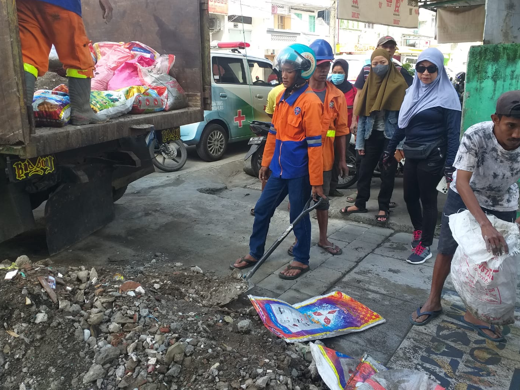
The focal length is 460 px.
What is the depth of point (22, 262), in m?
2.781
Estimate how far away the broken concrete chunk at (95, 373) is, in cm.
203.7
